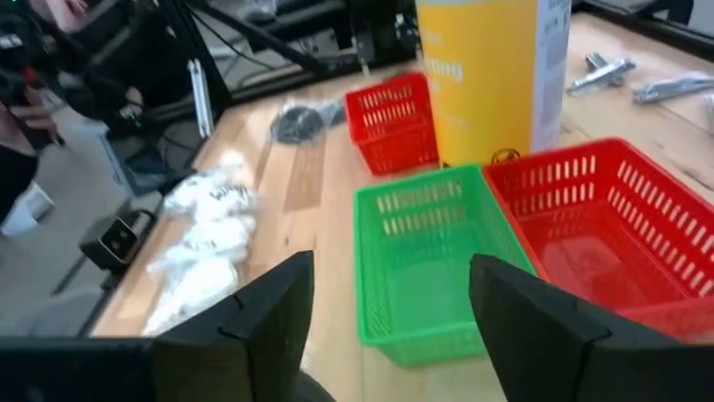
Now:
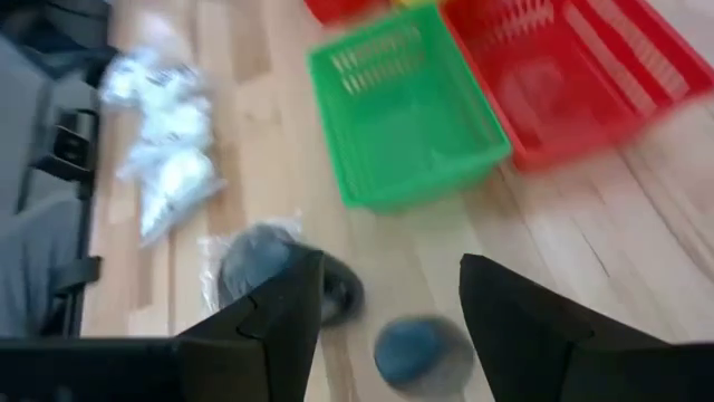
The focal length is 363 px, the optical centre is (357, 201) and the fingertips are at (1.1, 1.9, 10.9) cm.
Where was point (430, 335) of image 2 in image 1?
out of view
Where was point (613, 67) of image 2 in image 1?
[664, 251]
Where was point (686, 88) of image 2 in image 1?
out of view
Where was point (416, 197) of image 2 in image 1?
[441, 350]
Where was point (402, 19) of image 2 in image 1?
[445, 173]
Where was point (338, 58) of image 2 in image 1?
[382, 199]
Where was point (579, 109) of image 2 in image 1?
[630, 288]
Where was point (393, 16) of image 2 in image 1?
[438, 171]
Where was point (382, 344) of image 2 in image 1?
out of view
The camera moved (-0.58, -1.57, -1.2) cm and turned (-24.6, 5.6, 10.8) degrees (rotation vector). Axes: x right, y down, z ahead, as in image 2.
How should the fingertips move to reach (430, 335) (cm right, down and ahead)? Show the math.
Match in image 1: out of view, so can't triangulate
Depth ≈ 14.8 cm
Right of the camera = (x - centre x) · depth / focal length = (430 - 357) · 14.8 / 363 = 3.0 cm
Down from the camera = (y - centre y) · depth / focal length = (335 - 201) · 14.8 / 363 = 5.5 cm
From the fingertips = (right, down, depth) - fingertips = (3.0, 5.5, 14.8) - (1.1, 1.9, 10.9) = (1.9, 3.6, 3.9) cm
Would closing now pinch that exact spot? no
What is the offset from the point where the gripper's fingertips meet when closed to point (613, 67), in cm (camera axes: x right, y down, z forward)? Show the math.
Match in image 1: (664, 251)
Lens distortion: small
Without the rotation = (664, 251) rotated by (24.6, -5.6, -10.8) degrees = (614, 38)
Parallax in y = 38 - 67 = -29 px
Pixels from centre = 38 - 201 = -163 px
Depth = (focal length · move down - pixels from centre · move ahead) / parallax = (363 · (-1.57) - (-163) · (-1.2)) / (-29) = (-569.91 - 195.6) / (-29) = -765.51 / (-29) = 26.4 cm
Right of the camera ≈ 18.9 cm
Down from the camera ≈ -9.9 cm
From the fingertips = (right, down, depth) - fingertips = (18.9, -9.9, 26.4) - (1.1, 1.9, 10.9) = (17.8, -11.8, 15.5) cm
Would closing now pinch that exact spot? no
